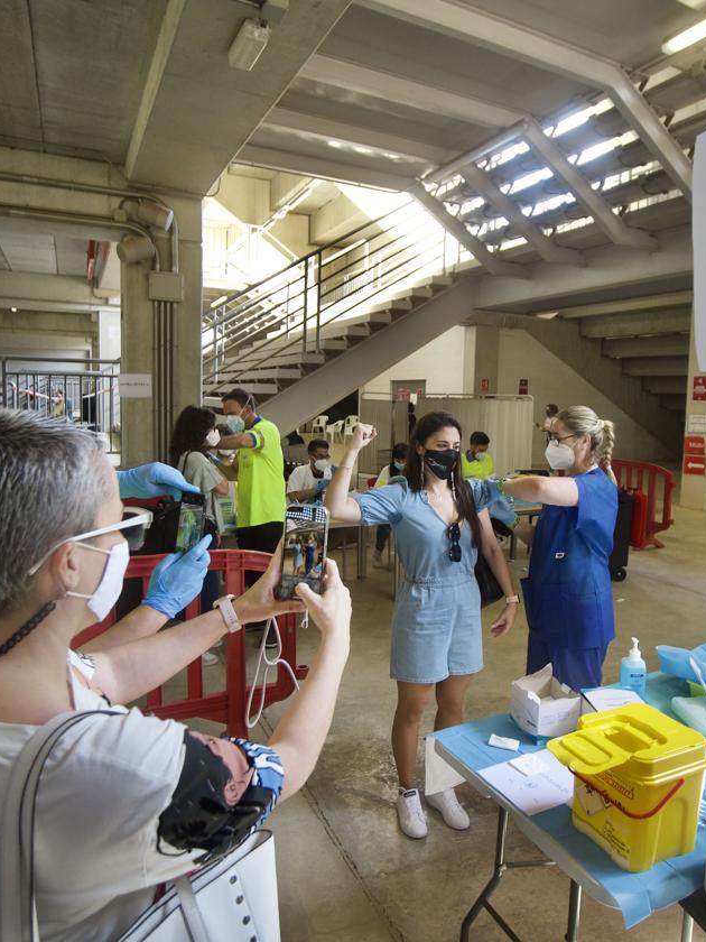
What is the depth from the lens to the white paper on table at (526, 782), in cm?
176.8
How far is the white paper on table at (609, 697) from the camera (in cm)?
196.3
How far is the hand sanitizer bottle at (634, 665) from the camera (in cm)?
210.7
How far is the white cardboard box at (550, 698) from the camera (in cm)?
198.2
